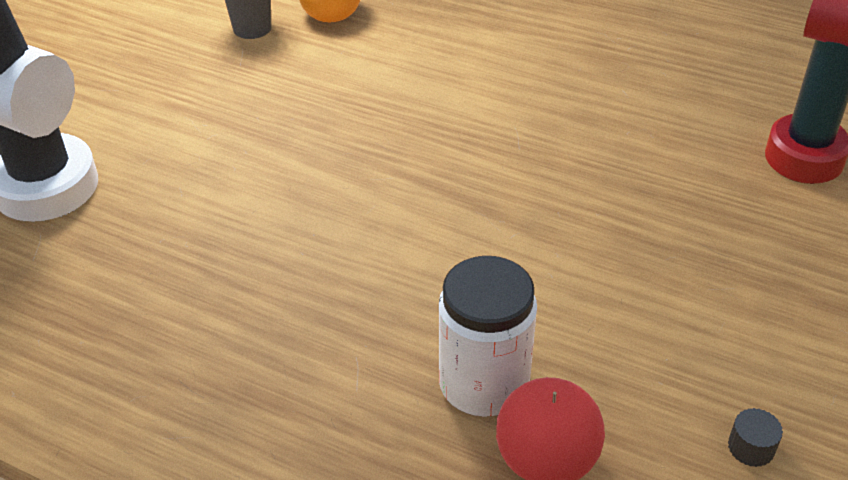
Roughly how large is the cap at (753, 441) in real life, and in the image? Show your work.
True size ≈ 4.4 cm
Edge pixels: (746, 464), (764, 410)
Size in pixels = √((764 - 746)² + (464 - 410)²) = 57 px
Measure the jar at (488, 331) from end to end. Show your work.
True size ≈ 12.9 cm
Edge pixels: (488, 256), (488, 415)
Size in pixels = 415 - 256 = 159 px
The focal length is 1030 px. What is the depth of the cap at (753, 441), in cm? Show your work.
Distance from the camera = focal length × true size / size in pixels = 1030 × 4.4 / 57 = 79.5 cm
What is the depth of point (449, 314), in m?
0.764
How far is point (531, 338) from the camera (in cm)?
78.4
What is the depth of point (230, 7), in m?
1.188
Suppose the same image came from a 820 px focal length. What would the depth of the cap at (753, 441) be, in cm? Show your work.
Distance from the camera = focal length × true size / size in pixels = 820 × 4.4 / 57 = 63.3 cm
